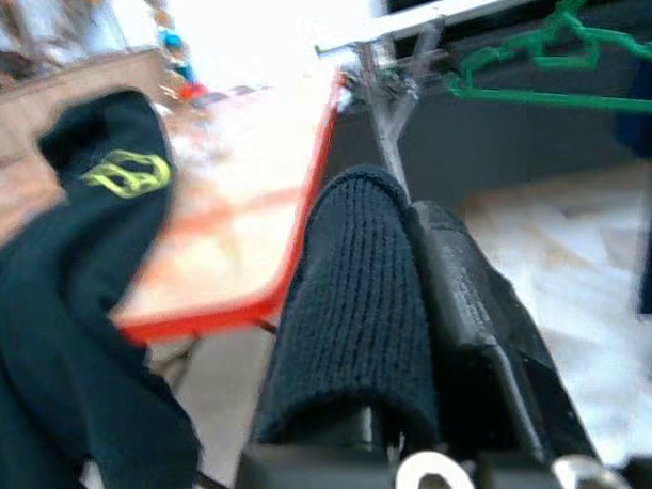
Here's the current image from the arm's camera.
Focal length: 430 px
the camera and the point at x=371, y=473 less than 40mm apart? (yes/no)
no
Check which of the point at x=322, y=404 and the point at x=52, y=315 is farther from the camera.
the point at x=52, y=315
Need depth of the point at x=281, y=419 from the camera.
69mm
